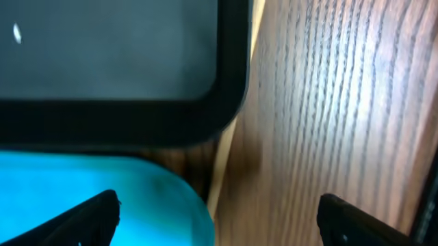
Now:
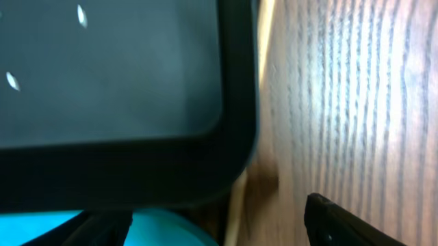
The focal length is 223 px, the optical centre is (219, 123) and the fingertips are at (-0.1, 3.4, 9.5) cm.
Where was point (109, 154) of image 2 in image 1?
[107, 110]
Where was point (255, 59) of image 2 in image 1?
[249, 30]
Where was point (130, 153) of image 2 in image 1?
[127, 110]
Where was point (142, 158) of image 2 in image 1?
[138, 115]
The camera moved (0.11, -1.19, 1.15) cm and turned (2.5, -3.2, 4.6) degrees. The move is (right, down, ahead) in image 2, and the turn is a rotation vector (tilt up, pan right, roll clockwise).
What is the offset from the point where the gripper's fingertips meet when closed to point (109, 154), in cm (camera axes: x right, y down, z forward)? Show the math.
Match in image 1: (107, 110)
Lens distortion: small
Without the rotation = (107, 110) rotated by (-2.5, 3.2, -4.6) degrees = (122, 128)
Parallax in y = 128 − 154 = -26 px
Pixels from centre = 128 − 123 = 5 px
Depth = (focal length × move down − pixels from centre × move ahead) / parallax = (223 × (-1.19) − 5 × 1.15) / (-26) = (-265.37 − 5.75) / (-26) = -271.12 / (-26) = 10.4 cm
Right of the camera = (x − centre x) × depth / focal length = (109 − 219) × 10.4 / 223 = -5.1 cm
Down from the camera = (y − centre y) × depth / focal length = (154 − 123) × 10.4 / 223 = 1.4 cm
Offset = (right, down, depth) − fingertips = (-5.1, 1.4, 10.4) − (-0.1, 3.4, 9.5) = (-5.0, -2.0, 0.9) cm
Between the fingers? no
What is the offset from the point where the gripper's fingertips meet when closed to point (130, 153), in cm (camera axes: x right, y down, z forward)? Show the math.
Match in image 1: (127, 110)
Lens distortion: small
Without the rotation = (127, 110) rotated by (-2.5, 3.2, -4.6) degrees = (141, 127)
Parallax in y = 127 − 153 = -26 px
Pixels from centre = 127 − 123 = 4 px
Depth = (focal length × move down − pixels from centre × move ahead) / parallax = (223 × (-1.19) − 4 × 1.15) / (-26) = (-265.37 − 4.6) / (-26) = -269.97 / (-26) = 10.4 cm
Right of the camera = (x − centre x) × depth / focal length = (130 − 219) × 10.4 / 223 = -4.2 cm
Down from the camera = (y − centre y) × depth / focal length = (153 − 123) × 10.4 / 223 = 1.4 cm
Offset = (right, down, depth) − fingertips = (-4.2, 1.4, 10.4) − (-0.1, 3.4, 9.5) = (-4.1, -2.0, 0.9) cm
Between the fingers? no
